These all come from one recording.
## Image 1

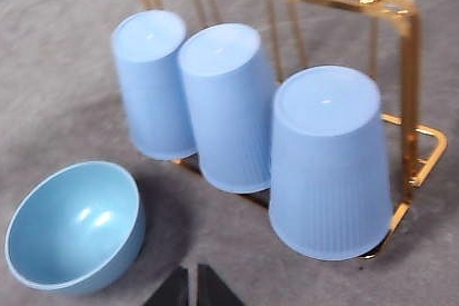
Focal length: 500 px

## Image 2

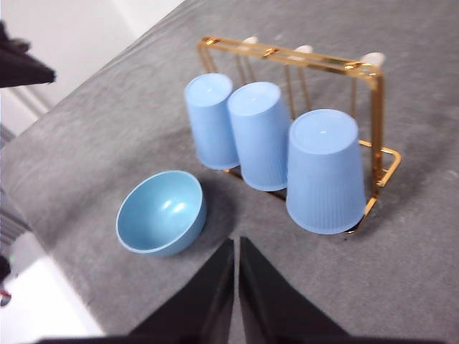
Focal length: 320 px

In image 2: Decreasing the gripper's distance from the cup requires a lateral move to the right.
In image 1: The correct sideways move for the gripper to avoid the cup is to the left.
